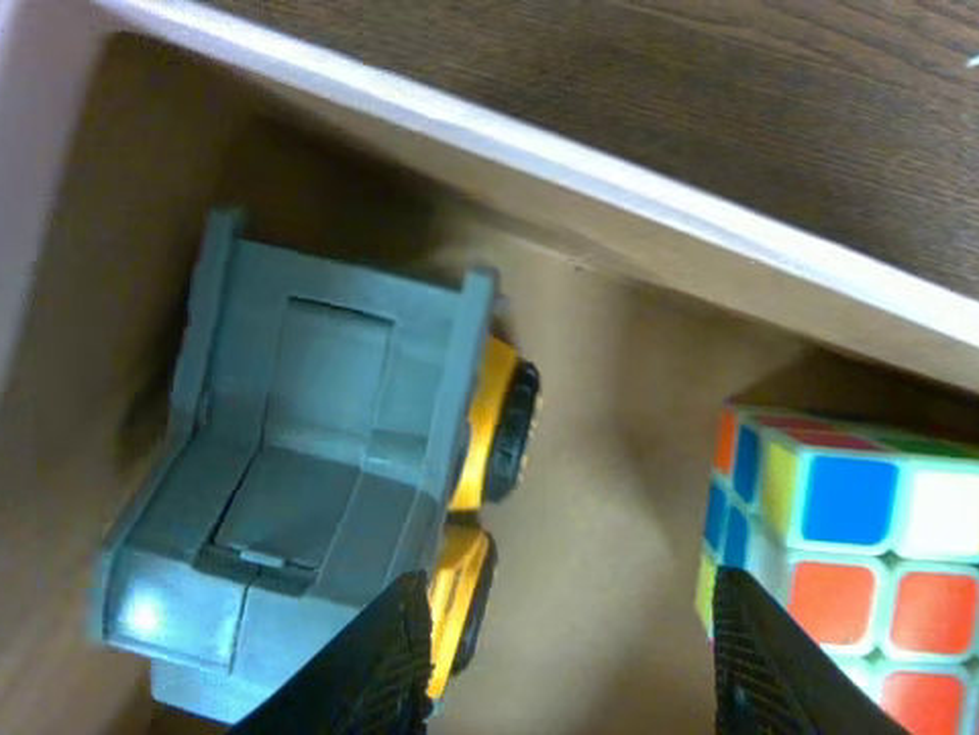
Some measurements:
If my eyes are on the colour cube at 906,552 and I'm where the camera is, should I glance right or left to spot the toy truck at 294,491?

Left

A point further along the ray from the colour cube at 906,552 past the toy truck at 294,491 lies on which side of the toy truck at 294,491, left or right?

Left

